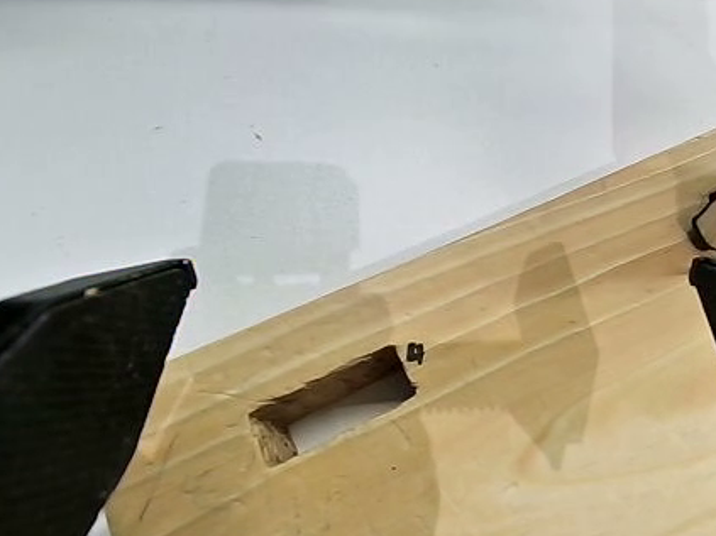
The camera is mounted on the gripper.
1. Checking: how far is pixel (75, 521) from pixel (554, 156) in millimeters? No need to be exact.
157 mm
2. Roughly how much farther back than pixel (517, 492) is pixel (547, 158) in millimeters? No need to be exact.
51 mm
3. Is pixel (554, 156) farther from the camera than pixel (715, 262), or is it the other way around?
Pixel (554, 156)
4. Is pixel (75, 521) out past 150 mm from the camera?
No
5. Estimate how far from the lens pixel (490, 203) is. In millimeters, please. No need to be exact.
163 mm
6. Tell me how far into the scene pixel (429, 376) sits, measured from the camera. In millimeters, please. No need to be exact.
127 mm
